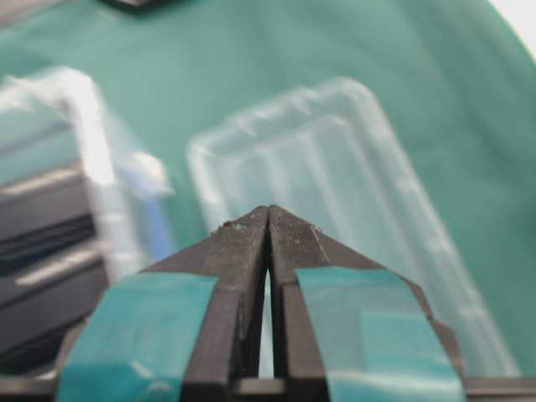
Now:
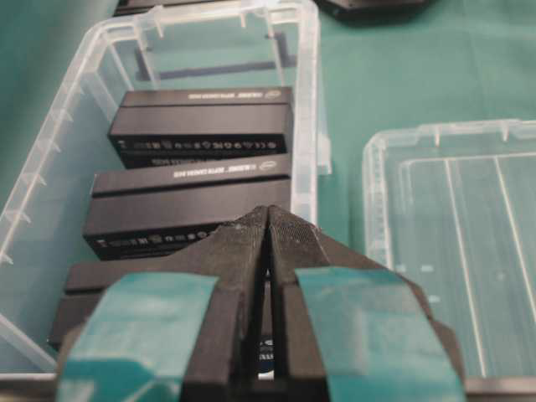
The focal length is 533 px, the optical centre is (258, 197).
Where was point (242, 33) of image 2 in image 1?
[35, 114]
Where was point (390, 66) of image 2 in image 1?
[197, 56]
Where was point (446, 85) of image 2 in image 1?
[251, 65]
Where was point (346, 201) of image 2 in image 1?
[192, 215]
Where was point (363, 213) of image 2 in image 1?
[209, 222]
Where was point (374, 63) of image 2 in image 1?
[181, 56]
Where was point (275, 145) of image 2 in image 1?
hidden
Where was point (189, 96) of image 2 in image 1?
[10, 190]
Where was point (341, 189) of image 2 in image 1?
[185, 204]
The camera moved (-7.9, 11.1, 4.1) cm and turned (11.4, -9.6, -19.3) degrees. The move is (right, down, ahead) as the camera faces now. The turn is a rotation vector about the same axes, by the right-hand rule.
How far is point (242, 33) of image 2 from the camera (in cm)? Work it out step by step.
Match in image 1: (35, 114)
Lens distortion: small
With the camera's turn undone = (35, 114) rotated by (-11.4, 9.6, 19.3) degrees = (156, 171)
Disparity in y = 171 - 33 = 138 px
Pixels from centre = 171 - 197 = -26 px
Depth = (focal length * move down - pixels from centre * move ahead) / disparity = (533 * 11.1 - (-26) * 4.1) / 138 = (5916.3 - (-106.6)) / 138 = 6022.9 / 138 = 43.6 cm
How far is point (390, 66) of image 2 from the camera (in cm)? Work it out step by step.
Match in image 1: (197, 56)
Lens distortion: small
With the camera's turn undone = (197, 56) rotated by (-11.4, 9.6, 19.3) degrees = (317, 166)
Disparity in y = 166 - 66 = 100 px
Pixels from centre = 166 - 197 = -31 px
Depth = (focal length * move down - pixels from centre * move ahead) / disparity = (533 * 11.1 - (-31) * 4.1) / 100 = (5916.3 - (-127.1)) / 100 = 6043.4 / 100 = 60.4 cm
